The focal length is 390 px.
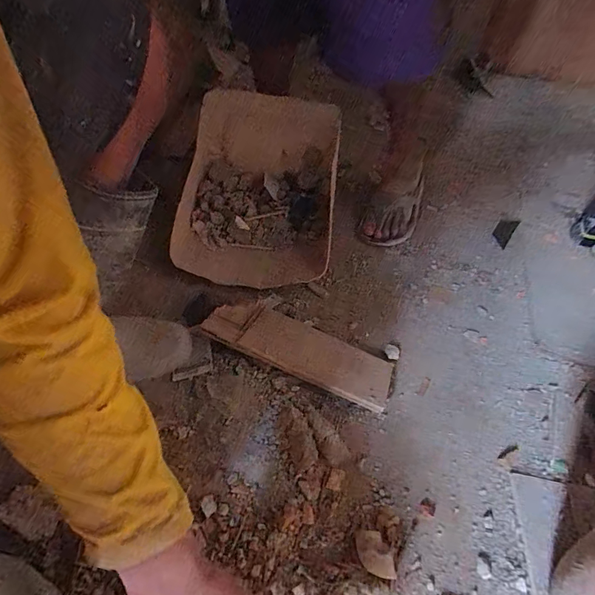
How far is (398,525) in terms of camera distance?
45.8 centimetres

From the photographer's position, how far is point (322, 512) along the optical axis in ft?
1.496

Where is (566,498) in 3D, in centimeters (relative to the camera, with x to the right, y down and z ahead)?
(33.7, 25.3, 49.3)

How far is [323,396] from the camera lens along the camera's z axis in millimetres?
553

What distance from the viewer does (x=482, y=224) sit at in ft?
2.967

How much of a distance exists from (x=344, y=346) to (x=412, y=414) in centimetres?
13.9

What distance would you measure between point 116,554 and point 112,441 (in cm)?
7.8

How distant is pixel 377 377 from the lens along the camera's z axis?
57.6cm

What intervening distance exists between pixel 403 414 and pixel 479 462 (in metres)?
0.111

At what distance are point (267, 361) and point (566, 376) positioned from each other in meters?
0.472

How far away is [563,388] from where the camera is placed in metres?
0.603

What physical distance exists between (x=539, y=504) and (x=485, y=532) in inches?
3.31

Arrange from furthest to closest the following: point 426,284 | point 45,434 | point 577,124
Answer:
point 577,124, point 426,284, point 45,434

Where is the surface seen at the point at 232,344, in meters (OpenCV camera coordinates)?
(-0.094, 0.068, 0.567)

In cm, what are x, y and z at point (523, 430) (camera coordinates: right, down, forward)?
(31.9, 18.8, 55.4)

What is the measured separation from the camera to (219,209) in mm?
817

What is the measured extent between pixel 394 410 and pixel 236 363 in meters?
0.237

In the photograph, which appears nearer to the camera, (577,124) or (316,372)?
(316,372)

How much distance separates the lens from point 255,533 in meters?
0.425

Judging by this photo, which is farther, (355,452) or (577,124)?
(577,124)

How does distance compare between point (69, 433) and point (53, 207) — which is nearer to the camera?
point (53, 207)

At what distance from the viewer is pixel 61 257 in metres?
0.245

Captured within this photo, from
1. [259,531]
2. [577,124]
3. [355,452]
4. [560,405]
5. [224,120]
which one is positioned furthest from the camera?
[577,124]
